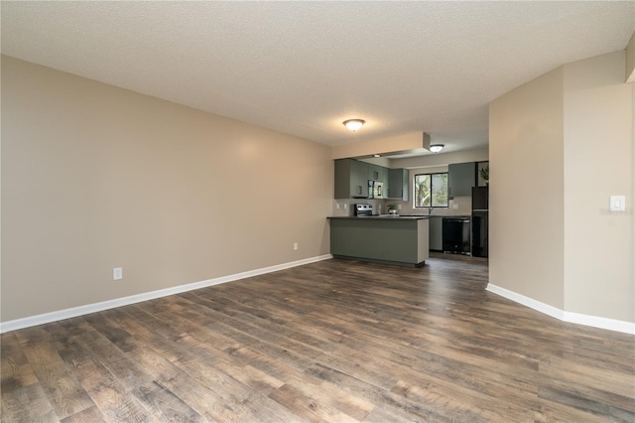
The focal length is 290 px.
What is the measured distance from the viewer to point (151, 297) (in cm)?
344

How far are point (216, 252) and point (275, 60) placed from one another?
2.70 metres

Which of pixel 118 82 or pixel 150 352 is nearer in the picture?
pixel 150 352

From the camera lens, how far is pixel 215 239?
13.6ft

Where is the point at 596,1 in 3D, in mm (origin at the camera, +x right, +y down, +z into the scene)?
(1836, -1379, 1907)

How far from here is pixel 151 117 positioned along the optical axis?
346 centimetres

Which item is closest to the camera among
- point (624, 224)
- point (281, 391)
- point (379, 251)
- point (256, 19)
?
point (281, 391)

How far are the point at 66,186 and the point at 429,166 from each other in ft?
22.9

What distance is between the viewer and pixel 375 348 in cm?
219

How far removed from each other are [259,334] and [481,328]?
1935 millimetres

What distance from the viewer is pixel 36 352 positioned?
7.02 feet

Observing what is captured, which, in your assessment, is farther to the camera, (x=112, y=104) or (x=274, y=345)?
(x=112, y=104)

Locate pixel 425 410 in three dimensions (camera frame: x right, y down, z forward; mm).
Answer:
(558, 1031, 1503)

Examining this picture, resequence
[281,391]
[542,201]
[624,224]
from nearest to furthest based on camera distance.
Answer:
[281,391]
[624,224]
[542,201]

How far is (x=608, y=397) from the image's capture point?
1.61m

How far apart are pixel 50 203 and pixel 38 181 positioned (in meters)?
0.22

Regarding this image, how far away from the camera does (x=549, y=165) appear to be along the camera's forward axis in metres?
2.87

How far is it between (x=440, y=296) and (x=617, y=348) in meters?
1.53

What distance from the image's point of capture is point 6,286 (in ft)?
8.30

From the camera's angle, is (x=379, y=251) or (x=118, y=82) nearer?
(x=118, y=82)

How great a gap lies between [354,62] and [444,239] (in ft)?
17.0

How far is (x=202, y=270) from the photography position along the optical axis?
13.0 ft

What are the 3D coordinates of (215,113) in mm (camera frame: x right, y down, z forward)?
(-1430, -1374, 4078)
